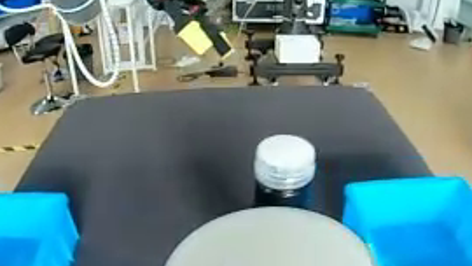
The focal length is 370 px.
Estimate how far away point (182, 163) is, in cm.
55.8
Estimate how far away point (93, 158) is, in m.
0.551
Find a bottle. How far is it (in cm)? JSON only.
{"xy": [285, 156], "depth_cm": 24.3}
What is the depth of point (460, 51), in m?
3.706
